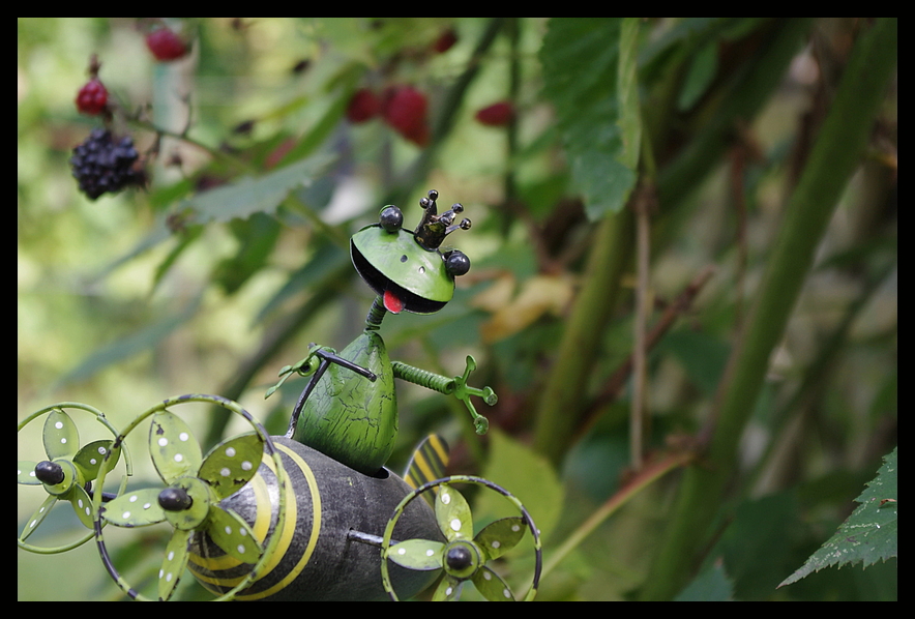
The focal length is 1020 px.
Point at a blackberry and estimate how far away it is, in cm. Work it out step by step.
Location: (105, 164)
Endpoints: (70, 165), (141, 170)
Size in the image = sqrt((141 - 70)^2 + (170 - 165)^2) = 71 px
True size ≈ 1.9 cm
Distance from the camera = focal length * true size / size in the image = 1020 * 1.9 / 71 = 27.3 cm
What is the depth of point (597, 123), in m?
0.282
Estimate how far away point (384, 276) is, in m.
0.201
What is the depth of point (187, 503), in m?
0.185
